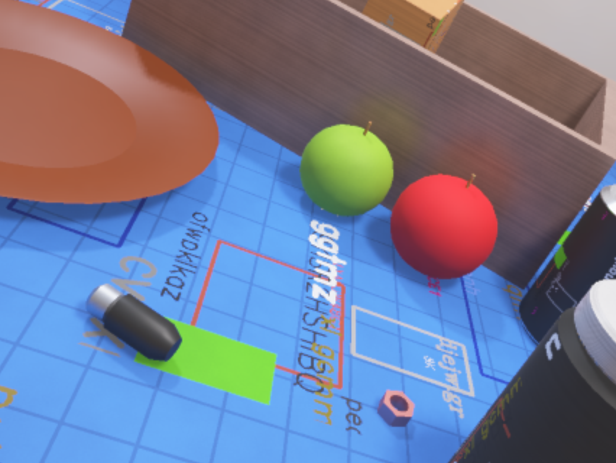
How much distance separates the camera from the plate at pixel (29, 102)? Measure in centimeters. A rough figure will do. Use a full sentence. As far as I can tell, the plate at pixel (29, 102) is 45 centimeters from the camera.
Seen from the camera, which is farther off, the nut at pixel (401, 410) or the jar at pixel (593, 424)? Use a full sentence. Of the nut at pixel (401, 410) and the jar at pixel (593, 424), the camera is farther from the nut.
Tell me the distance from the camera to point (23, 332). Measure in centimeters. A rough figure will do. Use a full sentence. From the lens, point (23, 332) is about 31 centimeters away.
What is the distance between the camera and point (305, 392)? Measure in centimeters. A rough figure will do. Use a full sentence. The camera is separated from point (305, 392) by 35 centimeters.
